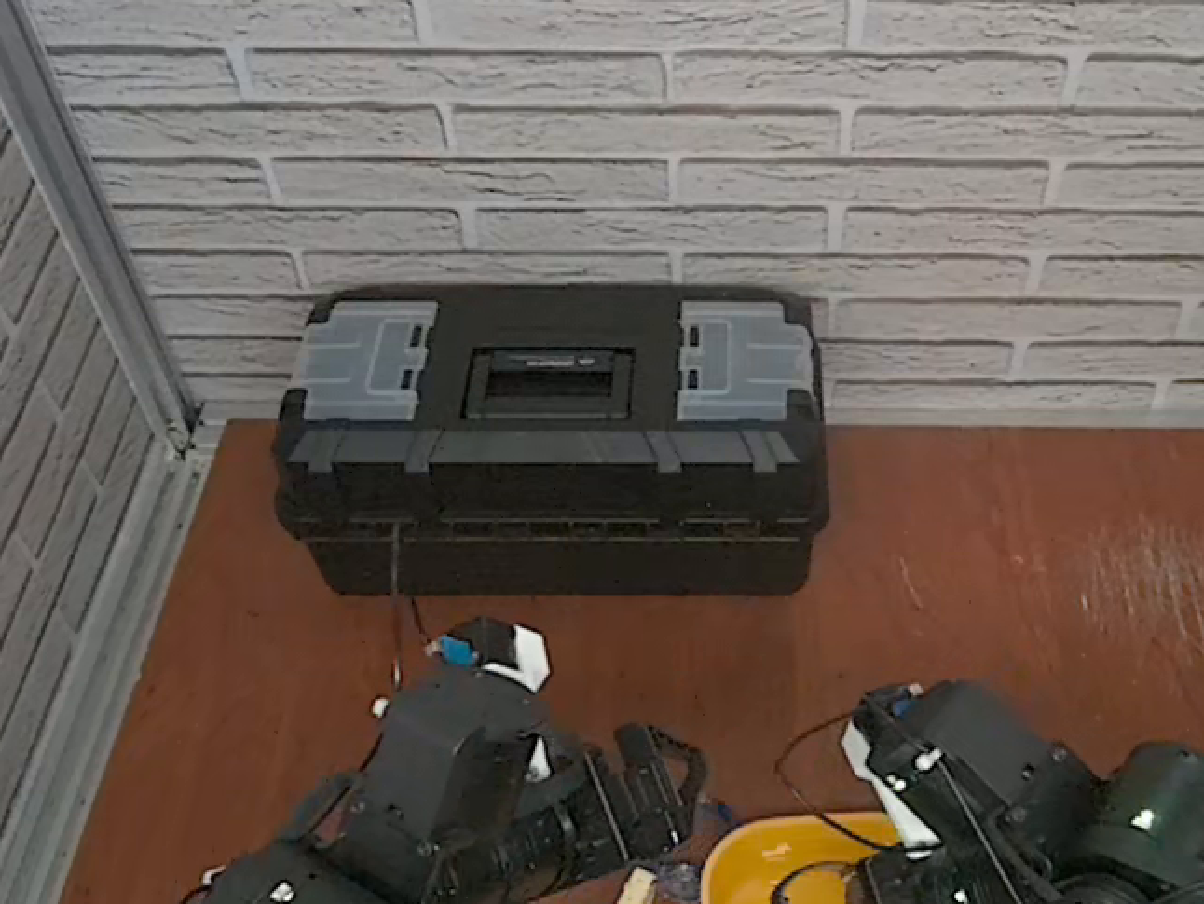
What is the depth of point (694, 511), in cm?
100.8
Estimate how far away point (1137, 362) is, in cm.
123.1
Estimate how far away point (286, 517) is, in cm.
101.7
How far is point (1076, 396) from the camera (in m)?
1.257
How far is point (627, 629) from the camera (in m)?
1.081
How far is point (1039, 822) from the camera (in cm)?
59.0
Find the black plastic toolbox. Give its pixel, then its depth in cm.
(507, 438), 97.3 cm
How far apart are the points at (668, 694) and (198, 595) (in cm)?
40.1
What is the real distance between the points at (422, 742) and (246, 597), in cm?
61.7
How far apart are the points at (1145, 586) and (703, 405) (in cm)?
40.4
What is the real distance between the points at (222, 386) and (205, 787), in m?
0.411
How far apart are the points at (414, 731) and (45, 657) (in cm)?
64.9
